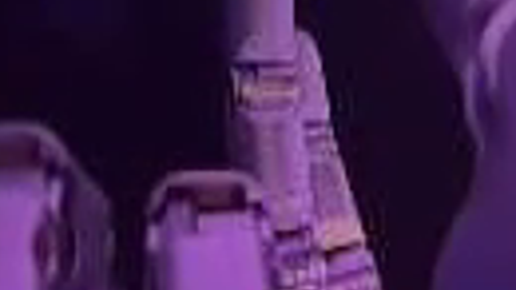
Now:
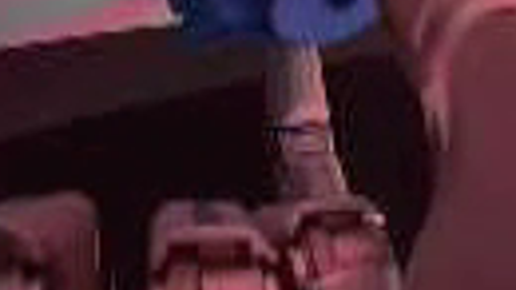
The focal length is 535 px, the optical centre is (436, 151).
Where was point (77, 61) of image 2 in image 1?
out of view
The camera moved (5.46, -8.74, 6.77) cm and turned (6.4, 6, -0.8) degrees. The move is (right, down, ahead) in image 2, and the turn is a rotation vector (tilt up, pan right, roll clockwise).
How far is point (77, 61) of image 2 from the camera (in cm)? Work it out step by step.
In image 1: out of view, so can't triangulate
Estimated depth ≈ 17.8 cm
